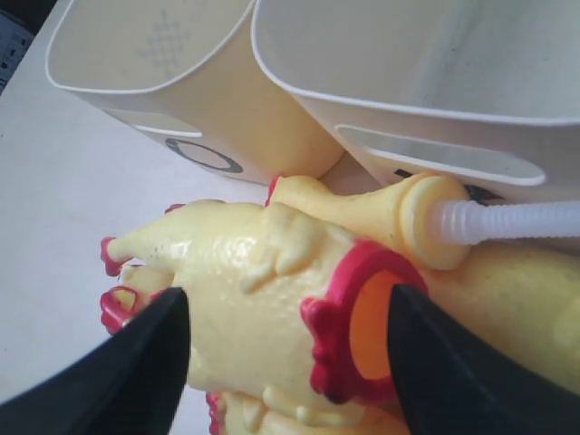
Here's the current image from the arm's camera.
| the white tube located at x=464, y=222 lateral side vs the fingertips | right |
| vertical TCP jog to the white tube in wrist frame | 0.4 cm up |
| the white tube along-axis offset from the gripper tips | 5.4 cm |
